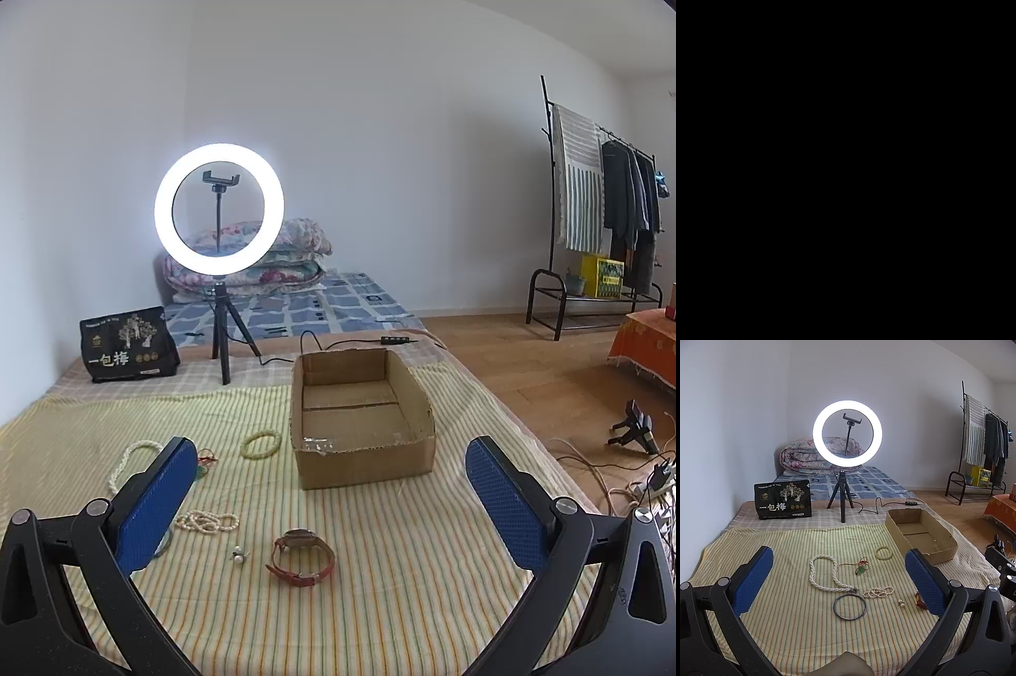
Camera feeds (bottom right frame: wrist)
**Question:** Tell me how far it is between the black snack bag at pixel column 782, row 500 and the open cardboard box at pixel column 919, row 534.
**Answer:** 0.544 metres

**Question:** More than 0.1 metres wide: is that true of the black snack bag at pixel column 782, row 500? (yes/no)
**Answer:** yes

